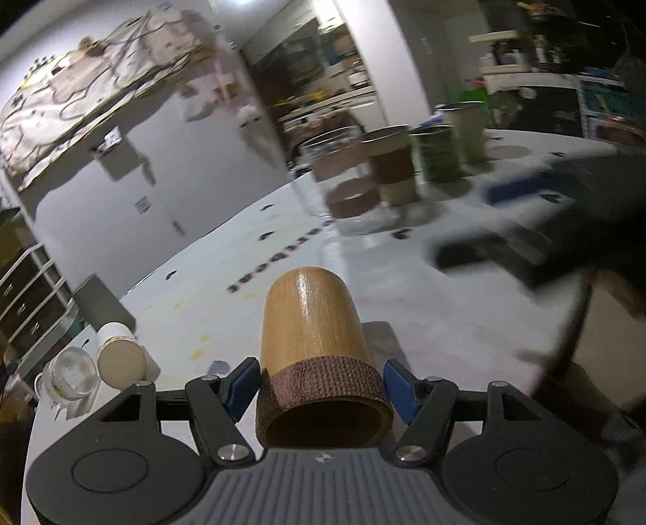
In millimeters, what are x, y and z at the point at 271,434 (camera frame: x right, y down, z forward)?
(-24, 68, 133)

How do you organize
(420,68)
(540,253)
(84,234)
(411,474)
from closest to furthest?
1. (411,474)
2. (540,253)
3. (84,234)
4. (420,68)

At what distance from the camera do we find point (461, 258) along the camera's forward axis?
260 millimetres

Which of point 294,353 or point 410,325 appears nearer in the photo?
point 294,353

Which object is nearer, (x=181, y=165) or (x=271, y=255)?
(x=271, y=255)

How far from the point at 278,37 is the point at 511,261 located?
3.077 meters

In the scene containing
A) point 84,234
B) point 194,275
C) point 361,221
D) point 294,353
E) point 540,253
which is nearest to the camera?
point 294,353

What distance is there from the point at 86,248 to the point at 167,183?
17.10 inches

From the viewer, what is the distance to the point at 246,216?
633 mm

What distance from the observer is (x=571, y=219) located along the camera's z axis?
23.4cm

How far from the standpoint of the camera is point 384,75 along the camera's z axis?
159.6cm

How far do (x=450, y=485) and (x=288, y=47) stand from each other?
3.218 meters

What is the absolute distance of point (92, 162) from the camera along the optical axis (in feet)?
2.720

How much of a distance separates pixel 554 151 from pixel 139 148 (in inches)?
51.25

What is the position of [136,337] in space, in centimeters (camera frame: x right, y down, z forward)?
(-28.2, 6.5, 39.2)

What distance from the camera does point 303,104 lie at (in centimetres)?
262.7

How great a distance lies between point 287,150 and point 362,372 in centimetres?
134.4

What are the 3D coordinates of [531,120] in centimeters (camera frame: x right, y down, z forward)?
(113.3, -93.9, 112.8)

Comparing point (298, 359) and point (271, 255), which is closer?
point (298, 359)

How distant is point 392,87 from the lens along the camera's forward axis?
1.631 meters

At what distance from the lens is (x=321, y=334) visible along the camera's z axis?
0.152 metres

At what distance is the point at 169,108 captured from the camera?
92.6 centimetres

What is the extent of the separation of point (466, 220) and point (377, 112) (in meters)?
2.036
